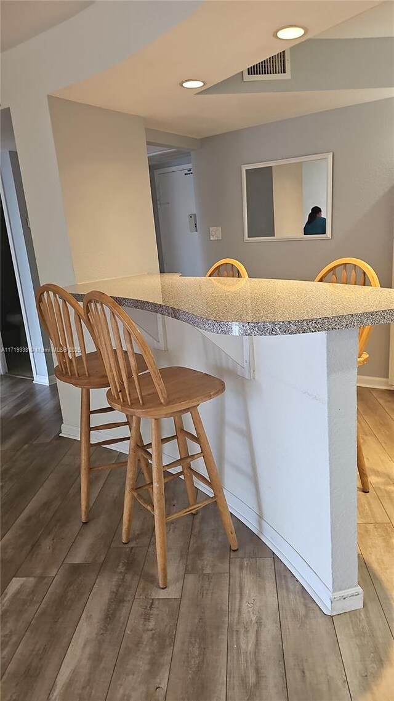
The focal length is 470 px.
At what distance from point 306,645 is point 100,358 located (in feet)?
4.35

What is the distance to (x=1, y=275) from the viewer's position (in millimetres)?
4105

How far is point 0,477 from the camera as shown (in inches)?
99.1

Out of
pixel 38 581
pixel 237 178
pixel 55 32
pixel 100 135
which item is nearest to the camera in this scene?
pixel 38 581

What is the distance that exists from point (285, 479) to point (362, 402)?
5.51 feet

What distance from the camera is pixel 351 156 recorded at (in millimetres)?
3117

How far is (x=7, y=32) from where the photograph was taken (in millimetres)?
2203

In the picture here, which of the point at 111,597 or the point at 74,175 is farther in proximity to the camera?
the point at 74,175

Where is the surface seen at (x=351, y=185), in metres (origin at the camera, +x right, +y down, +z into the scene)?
(1.04, -1.11, 3.16)

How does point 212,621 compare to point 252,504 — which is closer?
point 212,621

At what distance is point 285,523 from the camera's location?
5.56 feet

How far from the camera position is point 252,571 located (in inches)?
66.6

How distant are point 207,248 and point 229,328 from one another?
2.91 meters

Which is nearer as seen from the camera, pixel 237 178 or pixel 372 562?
pixel 372 562

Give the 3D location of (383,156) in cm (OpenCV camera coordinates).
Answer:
(119, -124, 302)

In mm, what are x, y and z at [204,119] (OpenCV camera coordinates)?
(50, -1505, 3074)

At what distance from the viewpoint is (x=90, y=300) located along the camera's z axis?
155 cm

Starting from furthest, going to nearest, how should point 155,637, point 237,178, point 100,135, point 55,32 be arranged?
point 237,178
point 100,135
point 55,32
point 155,637

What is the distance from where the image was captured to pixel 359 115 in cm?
303

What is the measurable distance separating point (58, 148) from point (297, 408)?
1.84 m

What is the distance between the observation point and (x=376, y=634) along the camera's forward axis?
1400 millimetres

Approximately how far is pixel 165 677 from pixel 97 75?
225 cm

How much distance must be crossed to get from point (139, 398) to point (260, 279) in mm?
781
